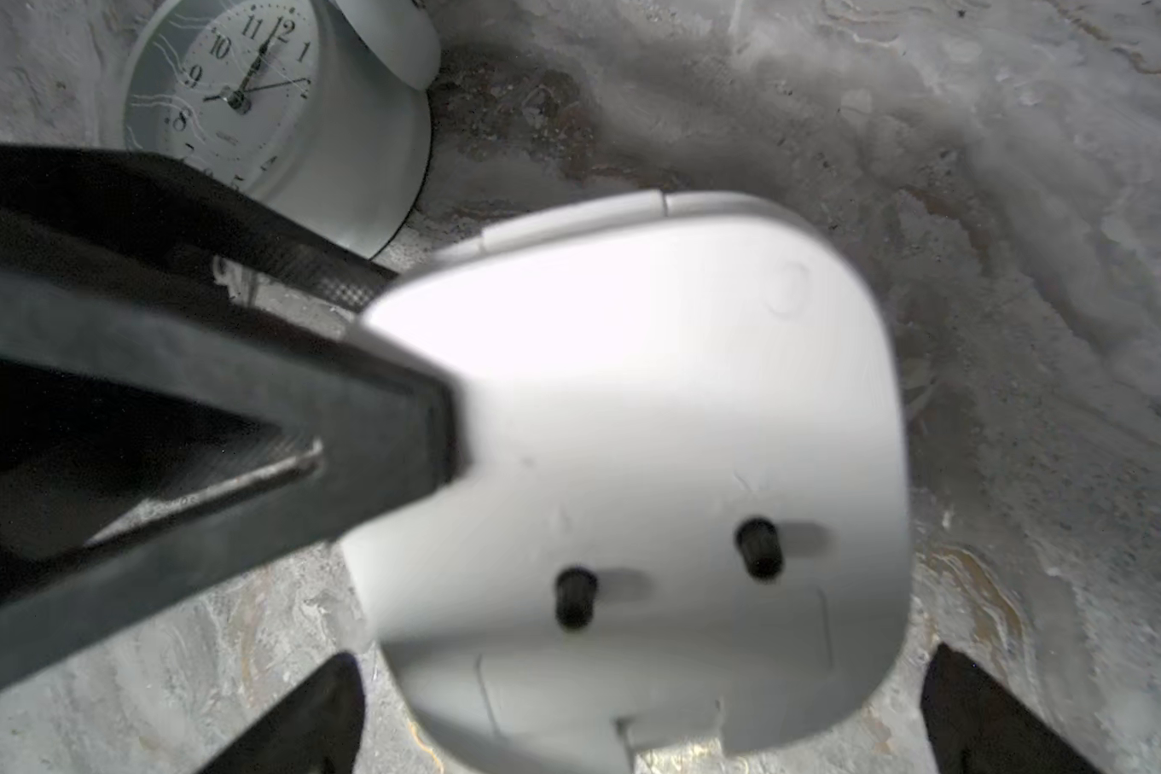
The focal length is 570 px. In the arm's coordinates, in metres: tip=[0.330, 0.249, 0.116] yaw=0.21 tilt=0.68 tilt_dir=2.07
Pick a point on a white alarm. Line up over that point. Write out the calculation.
White alarm: pixel (281, 69)
Going straight down, the gripper lands at: (724, 583)
Offset right in the picture ≈ -0.159 m
Offset up in the picture ≈ 0.173 m
Picture right, in the arm's axes = (cos(yaw), sin(yaw)) = (cos(0.21), sin(0.21)) = (0.978, 0.208)
Picture up, in the arm's axes = (-sin(yaw), cos(yaw)) = (-0.208, 0.978)
Move = offset right × picture right + offset up × picture up = -0.159 × (0.978, 0.208) + 0.173 × (-0.208, 0.978) = (-0.191, 0.136) m
Target = tip + move = (0.330, 0.249) + (-0.191, 0.136) = (0.139, 0.385) m
Length of the move = √((-0.191)² + 0.136²) = 0.234 m
Lined up to begin with (within 0.02 m)? 0.234 ≥ 0.02, so no
